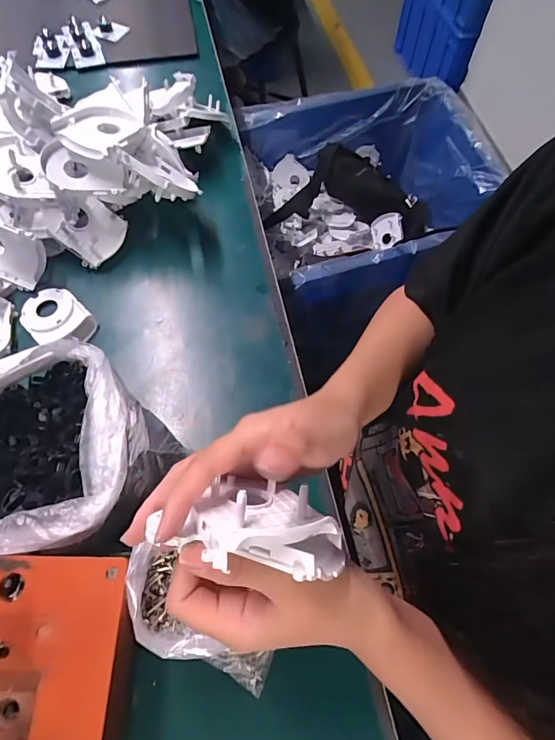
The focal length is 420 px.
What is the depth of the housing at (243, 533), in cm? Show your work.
Edges: (164, 544), (345, 565)
Actual span ≈ 9.5 cm
Apparent span = √((345 − 164)² + (565 − 544)²) = 182 px
Depth = focal length × actual span ÷ apparent span = 420 × 9.5 ÷ 182 = 21.9 cm
